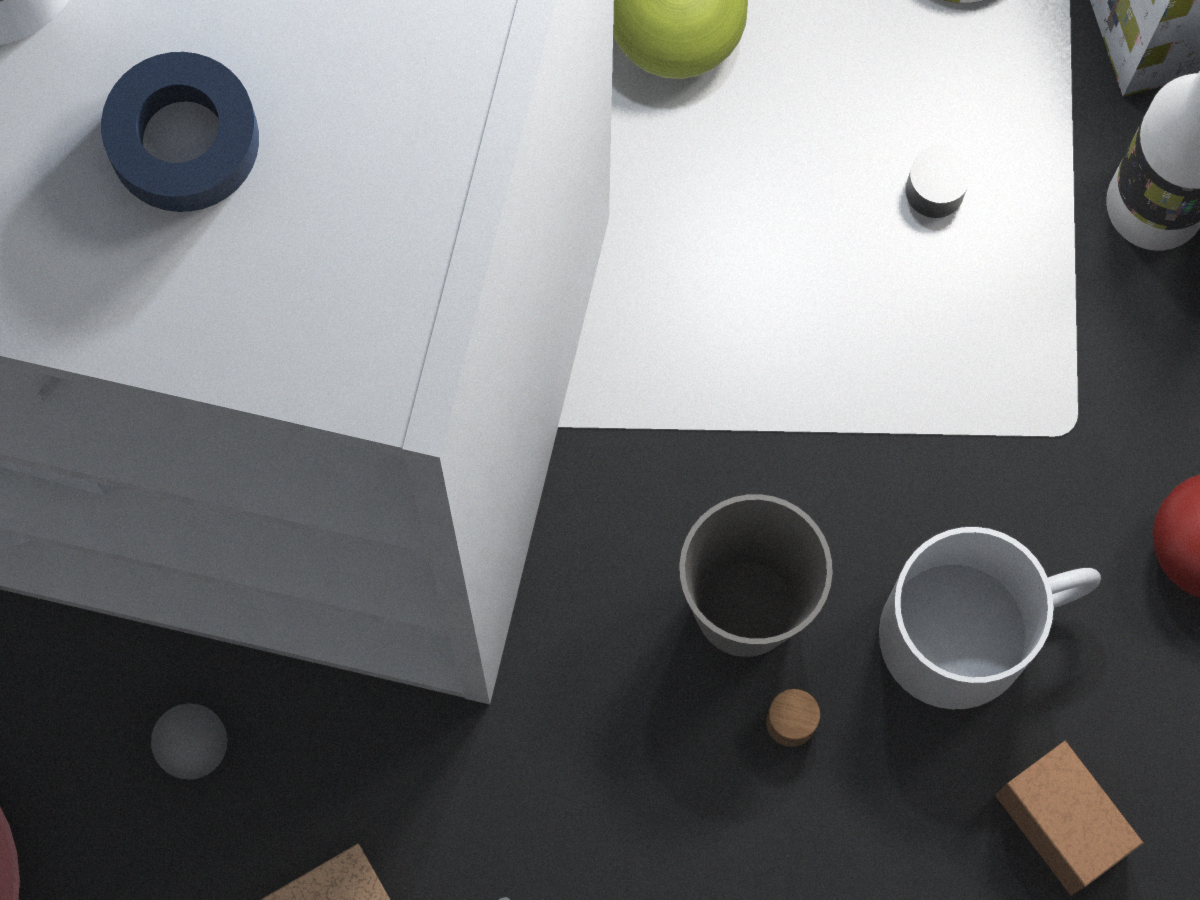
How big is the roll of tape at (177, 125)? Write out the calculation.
True span ≈ 6.2 cm
Edge pixels: (150, 57), (210, 205)
Span in the image = √((210 - 150)² + (205 - 57)²) = 160 px
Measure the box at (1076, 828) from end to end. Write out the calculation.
True span ≈ 7.0 cm
Edge pixels: (1030, 767), (1107, 869)
Span in the image = √((1107 - 1030)² + (869 - 767)²) = 128 px
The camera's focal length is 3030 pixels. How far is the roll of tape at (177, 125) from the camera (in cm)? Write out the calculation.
Depth = focal length × true span / span in the image = 3030 × 6.2 / 160 = 117.4 cm
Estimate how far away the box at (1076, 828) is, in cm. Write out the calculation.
Depth = focal length × true span / span in the image = 3030 × 7.0 / 128 = 165.7 cm
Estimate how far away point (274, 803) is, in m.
1.73
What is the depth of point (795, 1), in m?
1.85
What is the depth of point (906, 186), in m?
1.81
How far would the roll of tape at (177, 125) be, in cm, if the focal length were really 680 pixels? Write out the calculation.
Depth = focal length × true span / span in the image = 680 × 6.2 / 160 = 26.4 cm
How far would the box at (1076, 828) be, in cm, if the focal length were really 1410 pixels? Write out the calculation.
Depth = focal length × true span / span in the image = 1410 × 7.0 / 128 = 77.1 cm
